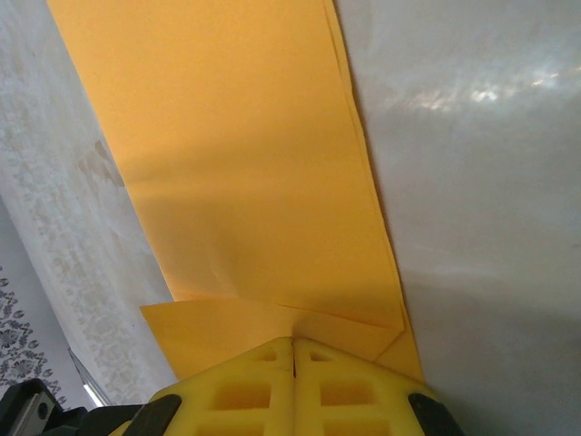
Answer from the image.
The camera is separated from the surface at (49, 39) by 6 inches.
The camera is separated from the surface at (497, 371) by 2 inches.
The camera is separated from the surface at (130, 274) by 7 inches.
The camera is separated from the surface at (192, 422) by 2 inches.
